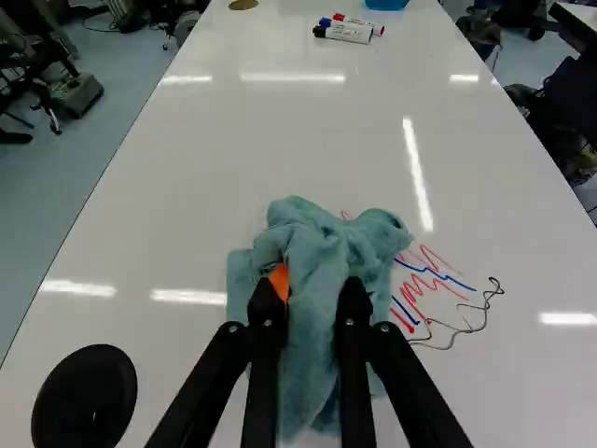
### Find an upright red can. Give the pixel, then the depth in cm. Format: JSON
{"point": null, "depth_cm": null}

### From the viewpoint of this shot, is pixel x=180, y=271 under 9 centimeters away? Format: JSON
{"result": false}

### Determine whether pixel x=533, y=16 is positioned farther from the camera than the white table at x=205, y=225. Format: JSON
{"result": true}

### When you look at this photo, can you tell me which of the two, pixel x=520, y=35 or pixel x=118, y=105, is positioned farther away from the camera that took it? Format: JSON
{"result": "pixel x=520, y=35"}

